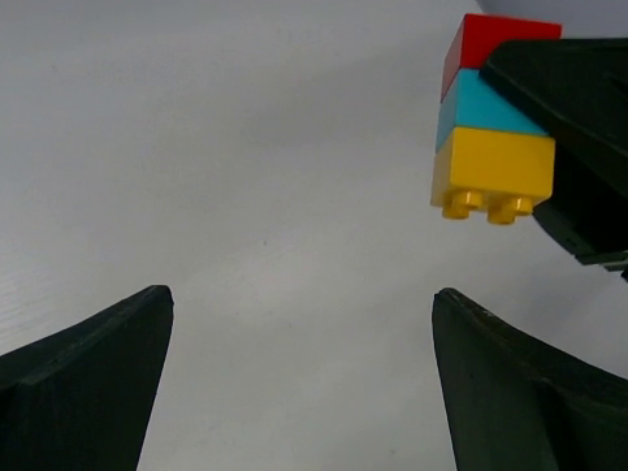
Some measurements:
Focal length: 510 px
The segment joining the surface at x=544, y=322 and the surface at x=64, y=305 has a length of four hundred thirty millimetres.
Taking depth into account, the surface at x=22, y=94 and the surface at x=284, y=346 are two hundred seventy-three millimetres apart.
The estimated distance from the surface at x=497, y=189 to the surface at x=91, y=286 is two hundred ninety-six millimetres.
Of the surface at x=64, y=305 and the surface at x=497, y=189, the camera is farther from the surface at x=64, y=305.
